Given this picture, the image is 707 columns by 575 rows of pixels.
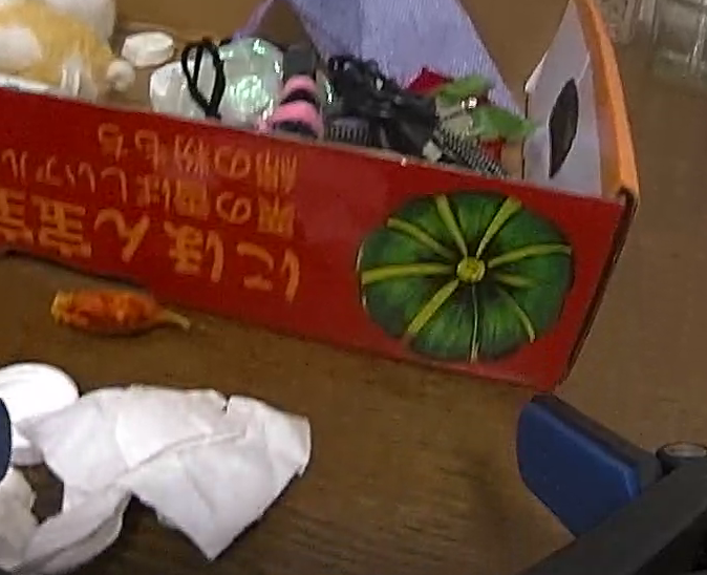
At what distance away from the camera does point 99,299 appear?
0.228 m

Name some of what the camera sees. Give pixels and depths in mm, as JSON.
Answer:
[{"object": "orange candy wrapper", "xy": [112, 312], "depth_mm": 227}, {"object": "crumpled white tissue", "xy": [158, 456], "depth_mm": 174}, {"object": "white bottle cap", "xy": [29, 394], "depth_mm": 198}]

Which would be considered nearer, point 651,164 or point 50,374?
point 50,374

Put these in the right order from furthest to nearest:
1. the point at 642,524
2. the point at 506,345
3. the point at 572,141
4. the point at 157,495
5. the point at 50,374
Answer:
the point at 572,141 → the point at 506,345 → the point at 50,374 → the point at 157,495 → the point at 642,524

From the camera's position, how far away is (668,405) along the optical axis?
23.8 cm

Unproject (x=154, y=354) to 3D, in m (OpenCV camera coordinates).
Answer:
(-0.060, 0.021, 0.231)

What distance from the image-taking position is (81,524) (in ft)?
0.539

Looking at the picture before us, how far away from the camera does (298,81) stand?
0.850 ft

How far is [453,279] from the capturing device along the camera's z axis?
0.706 feet

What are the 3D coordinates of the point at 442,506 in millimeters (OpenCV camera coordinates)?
(24, 58, 200)

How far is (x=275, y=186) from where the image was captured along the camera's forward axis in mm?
209

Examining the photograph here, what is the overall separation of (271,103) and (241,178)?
64 millimetres

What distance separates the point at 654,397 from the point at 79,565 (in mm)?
179

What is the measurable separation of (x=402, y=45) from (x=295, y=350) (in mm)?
158

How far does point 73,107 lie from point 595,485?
0.170 meters

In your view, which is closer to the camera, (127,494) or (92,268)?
(127,494)

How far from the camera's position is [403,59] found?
1.072ft

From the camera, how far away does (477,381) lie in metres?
0.238
